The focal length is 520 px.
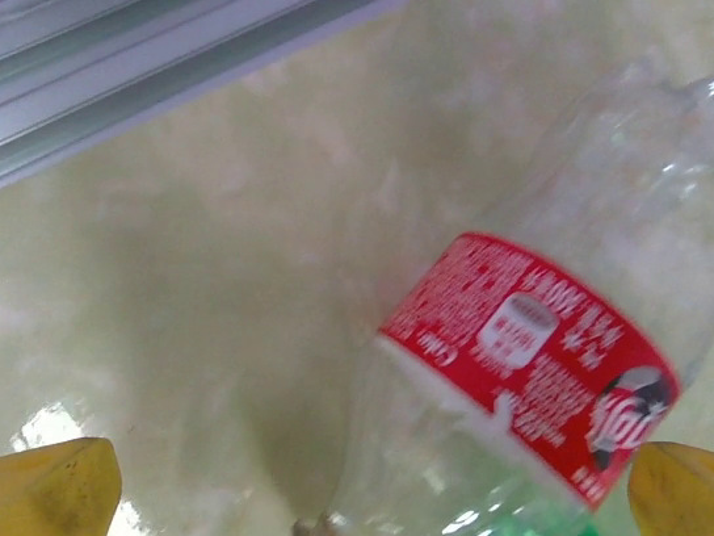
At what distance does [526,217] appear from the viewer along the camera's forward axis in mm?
121

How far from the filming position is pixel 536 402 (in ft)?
0.301

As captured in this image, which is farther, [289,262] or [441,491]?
[289,262]

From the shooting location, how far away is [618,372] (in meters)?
0.094

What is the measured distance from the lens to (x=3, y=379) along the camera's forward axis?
0.129 m

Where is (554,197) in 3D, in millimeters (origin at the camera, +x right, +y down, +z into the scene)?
(49, -17, 127)

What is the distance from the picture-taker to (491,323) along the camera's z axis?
3.85 inches

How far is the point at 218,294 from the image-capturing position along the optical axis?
0.139m

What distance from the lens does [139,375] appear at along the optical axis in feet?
0.443

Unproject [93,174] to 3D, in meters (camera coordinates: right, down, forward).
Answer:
(-0.069, -0.024, 0.135)

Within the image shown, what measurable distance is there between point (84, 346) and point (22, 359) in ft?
0.048

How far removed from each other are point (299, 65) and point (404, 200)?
0.159 ft

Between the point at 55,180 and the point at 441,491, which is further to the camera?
the point at 55,180

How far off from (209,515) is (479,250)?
9.9 centimetres

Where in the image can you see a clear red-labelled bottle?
(538, 367)

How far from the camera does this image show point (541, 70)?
6.29 inches

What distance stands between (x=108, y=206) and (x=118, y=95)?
0.031 m

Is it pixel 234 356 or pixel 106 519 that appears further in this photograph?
pixel 234 356
